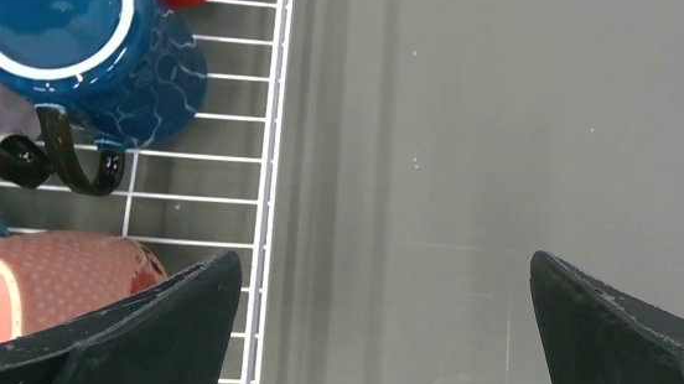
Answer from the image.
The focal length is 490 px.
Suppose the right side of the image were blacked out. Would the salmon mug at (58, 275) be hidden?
no
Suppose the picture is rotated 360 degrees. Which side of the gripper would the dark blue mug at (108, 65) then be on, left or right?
left
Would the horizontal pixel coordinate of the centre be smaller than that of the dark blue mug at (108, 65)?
no
